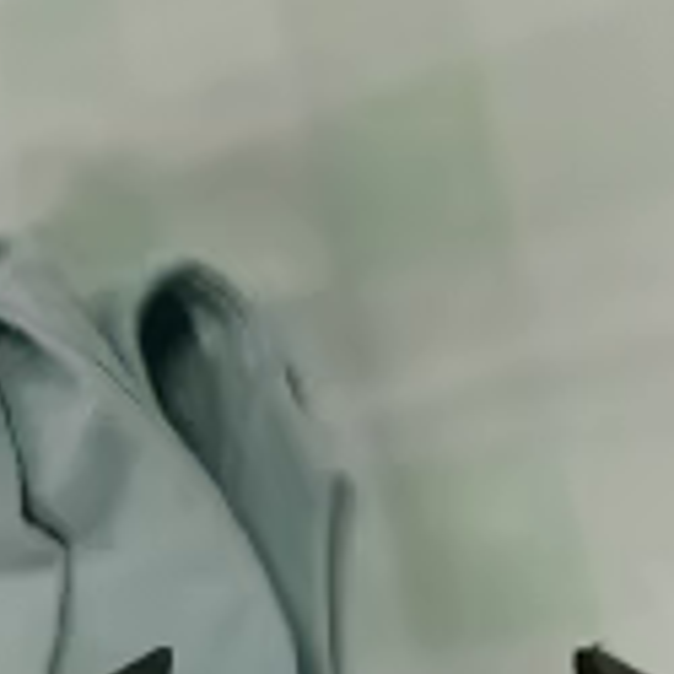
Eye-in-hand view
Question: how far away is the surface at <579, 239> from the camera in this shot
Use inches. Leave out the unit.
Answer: 9.2

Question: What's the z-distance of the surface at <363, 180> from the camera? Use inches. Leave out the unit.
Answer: 10.1

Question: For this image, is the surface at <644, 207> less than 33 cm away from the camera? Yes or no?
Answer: yes

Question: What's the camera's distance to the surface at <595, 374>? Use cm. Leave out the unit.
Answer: 23.2

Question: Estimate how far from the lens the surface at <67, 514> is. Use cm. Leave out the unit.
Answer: 28.8

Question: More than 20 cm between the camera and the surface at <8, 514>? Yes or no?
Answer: yes

